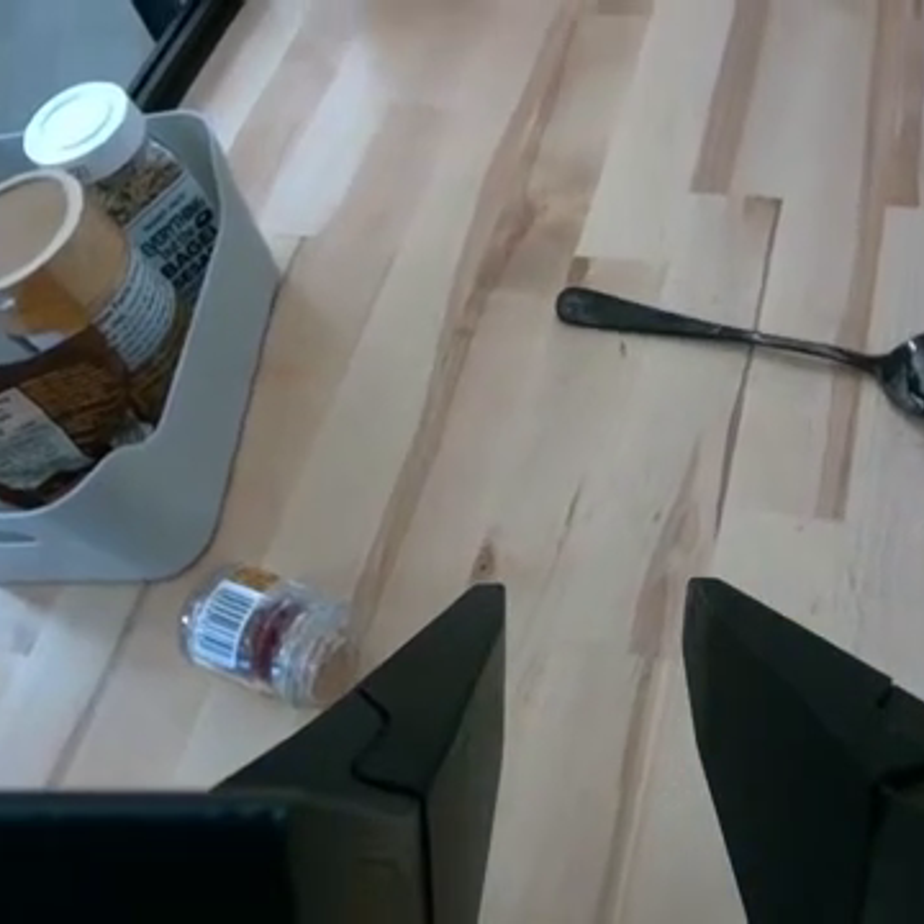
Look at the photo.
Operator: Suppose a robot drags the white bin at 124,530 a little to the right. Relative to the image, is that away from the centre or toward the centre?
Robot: toward the centre
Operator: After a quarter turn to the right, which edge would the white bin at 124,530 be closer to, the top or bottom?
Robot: top
